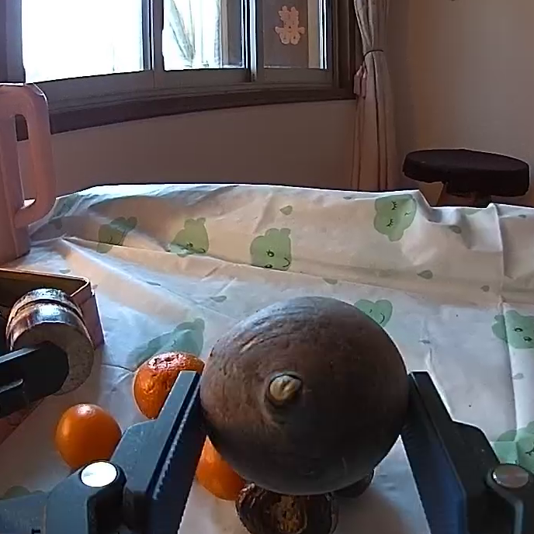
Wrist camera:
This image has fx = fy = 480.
Farther one, the brown round fruit located at (305, 387) or the dark wrinkled fruit located at (279, 520)?
Options: the brown round fruit | the dark wrinkled fruit
Answer: the dark wrinkled fruit
Judging by the image, how wide do you think the brown round fruit located at (305, 387) is?
Options: 0.045 metres | 0.015 metres | 0.079 metres | 0.026 metres
Answer: 0.045 metres
